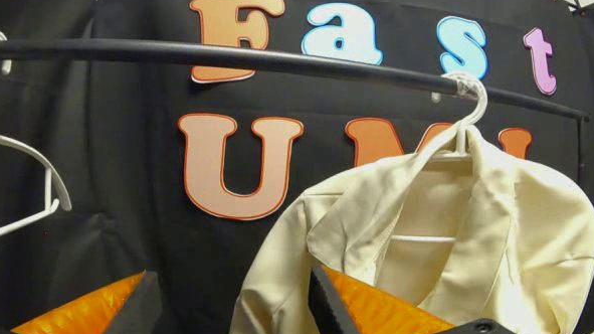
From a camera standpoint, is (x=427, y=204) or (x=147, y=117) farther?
(x=147, y=117)

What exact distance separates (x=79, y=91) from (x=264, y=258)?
713 millimetres

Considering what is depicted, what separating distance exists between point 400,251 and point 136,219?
29.69 inches

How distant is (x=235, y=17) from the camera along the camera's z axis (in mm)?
813

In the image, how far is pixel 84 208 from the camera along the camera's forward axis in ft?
2.37

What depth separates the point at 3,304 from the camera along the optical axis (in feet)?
1.37

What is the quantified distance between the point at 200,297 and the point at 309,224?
711 millimetres

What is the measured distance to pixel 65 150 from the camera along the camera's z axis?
65.0 cm

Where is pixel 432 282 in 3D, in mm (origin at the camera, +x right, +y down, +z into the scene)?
(152, 144, 309)

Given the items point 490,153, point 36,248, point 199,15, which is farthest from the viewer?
point 199,15

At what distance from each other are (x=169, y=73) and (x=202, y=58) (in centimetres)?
68.8

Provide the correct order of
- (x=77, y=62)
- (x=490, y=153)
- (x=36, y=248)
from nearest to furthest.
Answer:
(x=490, y=153), (x=36, y=248), (x=77, y=62)

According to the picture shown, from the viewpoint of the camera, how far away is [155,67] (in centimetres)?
79.6

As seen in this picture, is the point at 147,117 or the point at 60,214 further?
the point at 147,117

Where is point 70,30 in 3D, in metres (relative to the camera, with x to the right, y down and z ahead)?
(-0.601, -0.410, 0.634)

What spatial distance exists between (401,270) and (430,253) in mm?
37

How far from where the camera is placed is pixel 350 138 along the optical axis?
816 millimetres

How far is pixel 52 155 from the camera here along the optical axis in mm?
607

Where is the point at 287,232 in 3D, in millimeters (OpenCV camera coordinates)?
(-8, 86, 362)

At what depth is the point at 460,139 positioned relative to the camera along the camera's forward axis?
0.30m

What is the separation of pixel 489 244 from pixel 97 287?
0.90m

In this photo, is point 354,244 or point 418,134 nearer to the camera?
point 354,244

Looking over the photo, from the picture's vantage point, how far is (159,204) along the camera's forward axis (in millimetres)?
846
